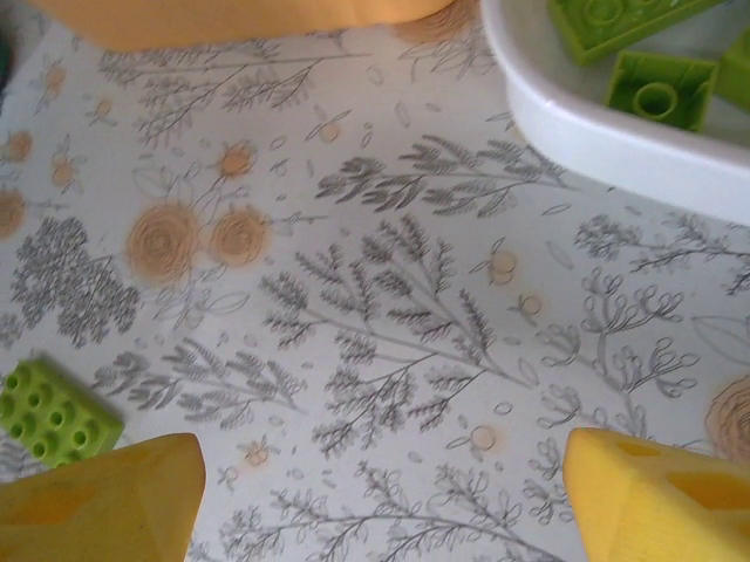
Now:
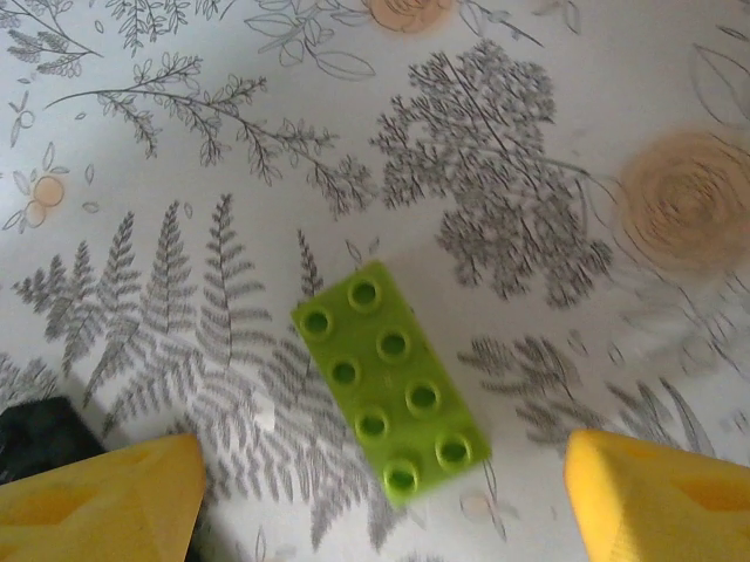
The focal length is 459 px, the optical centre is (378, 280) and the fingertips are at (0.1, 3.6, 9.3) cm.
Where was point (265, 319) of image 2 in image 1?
out of view
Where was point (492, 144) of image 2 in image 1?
[66, 268]
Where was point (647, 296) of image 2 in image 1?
[161, 300]
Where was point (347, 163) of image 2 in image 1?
[4, 317]
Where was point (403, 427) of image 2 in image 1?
[56, 441]
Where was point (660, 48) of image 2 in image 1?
[119, 179]
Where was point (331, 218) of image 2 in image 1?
[6, 350]
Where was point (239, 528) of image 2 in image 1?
out of view
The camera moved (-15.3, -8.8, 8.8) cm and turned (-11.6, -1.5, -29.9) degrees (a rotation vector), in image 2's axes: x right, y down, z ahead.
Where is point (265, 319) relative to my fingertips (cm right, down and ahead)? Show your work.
Match in image 1: out of view, so can't triangulate
Depth by eye ~ 14.6 cm
Right of the camera = (x - centre x) * depth / focal length = (265 - 378) * 14.6 / 459 = -3.6 cm
Down from the camera = (y - centre y) * depth / focal length = (319 - 280) * 14.6 / 459 = 1.2 cm
From the fingertips = (right, down, depth) - fingertips = (-3.6, 1.2, 14.6) - (0.1, 3.6, 9.3) = (-3.7, -2.4, 5.3) cm
Between the fingers? no
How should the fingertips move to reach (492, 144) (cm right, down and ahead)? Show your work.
Match in image 1: (66, 268)
Lens distortion: small
Without the rotation = (66, 268) rotated by (11.6, 1.5, 29.9) degrees = (138, 18)
Parallax in x = 138 - 492 = -354 px
Pixels from centre = 138 - 378 = -240 px
Depth = (focal length * move right - pixels from centre * move ahead) / parallax = (459 * (-15.3) - (-240) * 8.8) / (-354) = (-7022.7 - (-2112)) / (-354) = -4910.7 / (-354) = 13.9 cm
Right of the camera = (x - centre x) * depth / focal length = (492 - 378) * 13.9 / 459 = 3.5 cm
Down from the camera = (y - centre y) * depth / focal length = (144 - 280) * 13.9 / 459 = -4.1 cm
From the fingertips = (right, down, depth) - fingertips = (3.5, -4.1, 13.9) - (0.1, 3.6, 9.3) = (3.4, -7.7, 4.6) cm
Between the fingers? no
